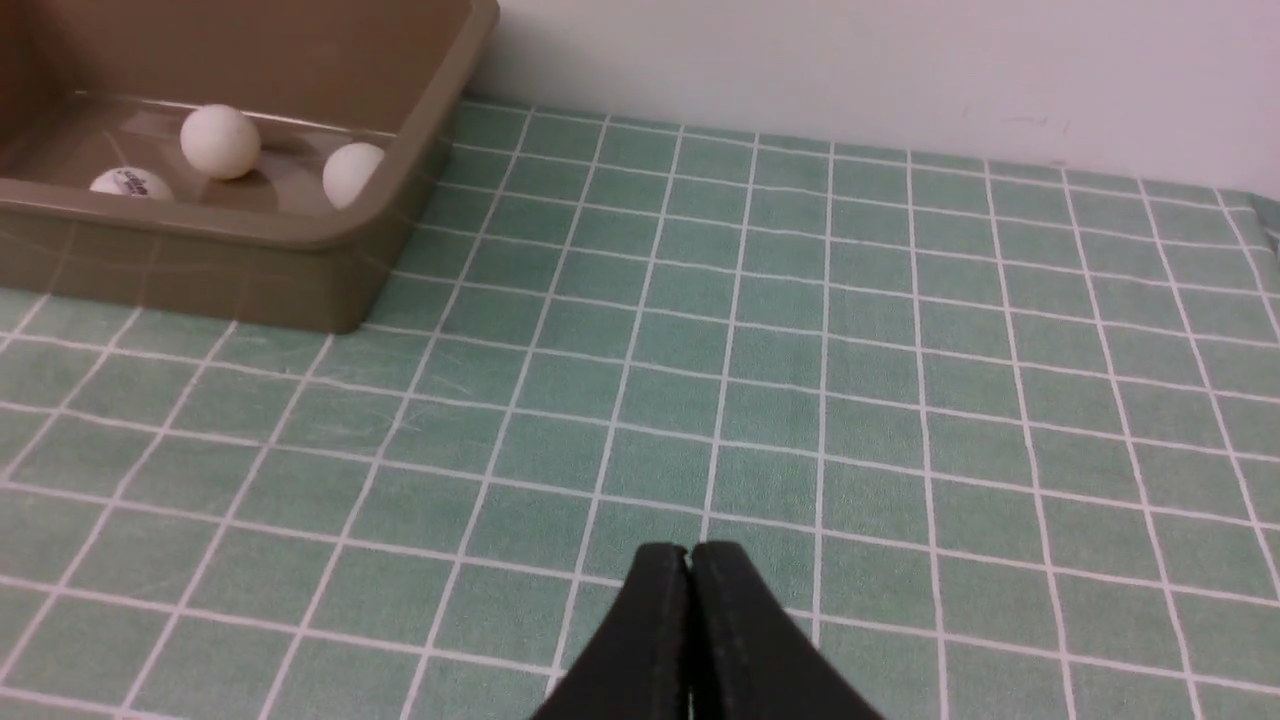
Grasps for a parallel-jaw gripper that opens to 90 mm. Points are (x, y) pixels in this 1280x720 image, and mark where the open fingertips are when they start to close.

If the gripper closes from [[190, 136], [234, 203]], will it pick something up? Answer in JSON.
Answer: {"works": true}

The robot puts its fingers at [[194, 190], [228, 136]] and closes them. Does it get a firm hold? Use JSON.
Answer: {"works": true}

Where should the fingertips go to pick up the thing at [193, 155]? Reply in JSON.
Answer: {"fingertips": [[175, 198], [278, 129]]}

